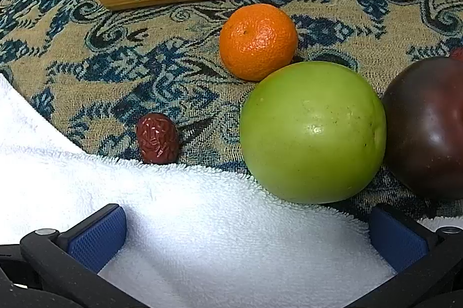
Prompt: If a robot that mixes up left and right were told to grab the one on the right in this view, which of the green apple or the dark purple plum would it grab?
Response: the green apple

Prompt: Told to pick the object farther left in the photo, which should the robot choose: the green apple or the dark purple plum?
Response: the green apple

